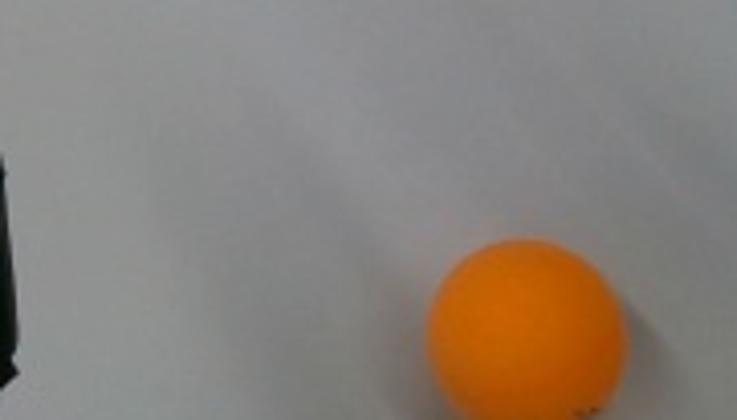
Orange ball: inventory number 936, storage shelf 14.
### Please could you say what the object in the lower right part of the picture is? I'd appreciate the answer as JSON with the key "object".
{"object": "orange ball"}

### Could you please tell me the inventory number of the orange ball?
The orange ball's inventory number is 936.

### How far away from the viewer does the surface at (230,267) sit? Measure in cm.
21.7

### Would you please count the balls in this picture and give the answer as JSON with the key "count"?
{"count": 1}

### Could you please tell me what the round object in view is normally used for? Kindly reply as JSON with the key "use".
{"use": "playing a game such as table tennis"}

### Is the orange ball at (523,344) out past 10 centimetres from the camera?
yes

